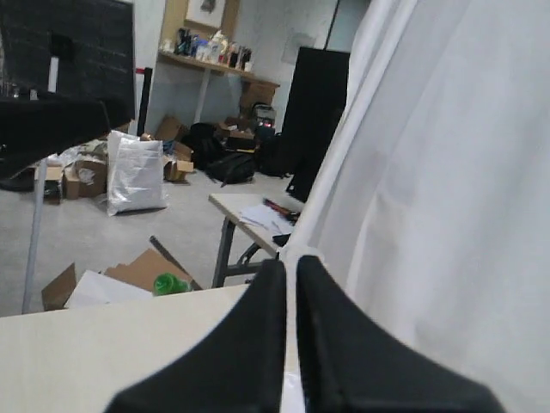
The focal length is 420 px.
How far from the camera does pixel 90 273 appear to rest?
4.396 ft

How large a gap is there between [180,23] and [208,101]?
0.921 metres

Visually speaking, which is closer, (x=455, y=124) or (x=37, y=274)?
(x=455, y=124)

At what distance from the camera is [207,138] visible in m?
4.711

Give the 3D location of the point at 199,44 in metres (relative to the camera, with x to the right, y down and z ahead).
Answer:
(-0.714, -1.391, 4.081)

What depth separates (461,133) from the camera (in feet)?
2.376

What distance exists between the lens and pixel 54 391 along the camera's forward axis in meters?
0.569

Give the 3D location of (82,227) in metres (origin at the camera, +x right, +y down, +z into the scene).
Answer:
(-1.245, 0.246, 2.765)

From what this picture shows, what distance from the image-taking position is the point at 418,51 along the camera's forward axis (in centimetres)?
81.3

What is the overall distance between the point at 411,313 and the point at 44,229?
2.477 metres

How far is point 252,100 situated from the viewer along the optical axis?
16.434 feet

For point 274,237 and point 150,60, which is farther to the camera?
point 150,60

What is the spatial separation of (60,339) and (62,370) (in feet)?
0.220

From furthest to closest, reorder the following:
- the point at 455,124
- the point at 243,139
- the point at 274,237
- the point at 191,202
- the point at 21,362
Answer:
1. the point at 243,139
2. the point at 191,202
3. the point at 274,237
4. the point at 455,124
5. the point at 21,362

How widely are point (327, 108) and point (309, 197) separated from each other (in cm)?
48.1

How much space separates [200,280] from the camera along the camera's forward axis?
8.383ft

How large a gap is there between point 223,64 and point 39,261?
2666mm

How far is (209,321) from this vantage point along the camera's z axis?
0.794 metres

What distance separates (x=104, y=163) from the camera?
10.348 ft

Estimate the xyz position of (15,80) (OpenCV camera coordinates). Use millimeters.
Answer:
(-732, -309, 1212)

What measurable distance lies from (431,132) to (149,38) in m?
3.895

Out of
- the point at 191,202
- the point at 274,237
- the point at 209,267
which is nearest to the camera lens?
the point at 274,237

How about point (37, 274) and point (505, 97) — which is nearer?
point (505, 97)
